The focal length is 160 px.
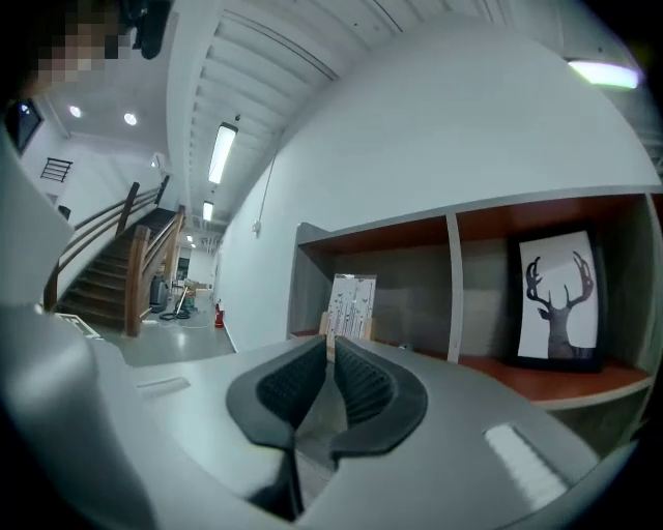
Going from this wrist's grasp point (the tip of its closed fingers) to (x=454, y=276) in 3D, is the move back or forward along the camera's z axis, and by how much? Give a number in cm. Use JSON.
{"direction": "forward", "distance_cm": 3.6}

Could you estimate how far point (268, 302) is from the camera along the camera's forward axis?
0.868 m

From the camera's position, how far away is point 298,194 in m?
0.797

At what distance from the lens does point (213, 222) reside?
12.402ft

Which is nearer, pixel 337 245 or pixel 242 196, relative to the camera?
pixel 337 245

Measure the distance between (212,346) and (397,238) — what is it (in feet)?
7.877

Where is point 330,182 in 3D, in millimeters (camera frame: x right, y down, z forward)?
(-2, -313, 598)

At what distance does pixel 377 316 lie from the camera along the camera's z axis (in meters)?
0.330

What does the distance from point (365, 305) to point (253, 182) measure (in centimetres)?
243.3

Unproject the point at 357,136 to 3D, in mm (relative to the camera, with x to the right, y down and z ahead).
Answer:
(106, -496, 528)

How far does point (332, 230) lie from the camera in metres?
0.540

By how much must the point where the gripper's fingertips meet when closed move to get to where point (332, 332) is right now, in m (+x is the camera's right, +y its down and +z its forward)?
(0.008, 0.088, 0.177)

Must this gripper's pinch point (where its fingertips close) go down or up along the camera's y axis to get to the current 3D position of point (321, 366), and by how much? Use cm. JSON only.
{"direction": "down", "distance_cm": 2.3}

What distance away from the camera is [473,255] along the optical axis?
8.72 inches

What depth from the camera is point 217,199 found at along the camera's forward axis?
3.010m

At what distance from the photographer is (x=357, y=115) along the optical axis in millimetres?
555

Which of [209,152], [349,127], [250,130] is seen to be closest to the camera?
[349,127]

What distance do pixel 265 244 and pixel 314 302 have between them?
0.814m

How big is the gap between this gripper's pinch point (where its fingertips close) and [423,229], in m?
0.198

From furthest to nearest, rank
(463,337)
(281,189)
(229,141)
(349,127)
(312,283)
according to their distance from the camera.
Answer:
(229,141) > (281,189) > (349,127) > (312,283) > (463,337)

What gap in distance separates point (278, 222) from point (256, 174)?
1.630 meters

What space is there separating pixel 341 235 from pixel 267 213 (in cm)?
105.9

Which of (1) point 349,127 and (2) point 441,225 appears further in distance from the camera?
(1) point 349,127

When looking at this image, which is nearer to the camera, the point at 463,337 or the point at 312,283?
the point at 463,337

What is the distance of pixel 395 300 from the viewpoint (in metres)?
0.312

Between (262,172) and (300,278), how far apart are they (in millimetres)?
1884

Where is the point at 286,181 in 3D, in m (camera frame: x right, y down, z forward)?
(-0.308, -0.534, 0.985)
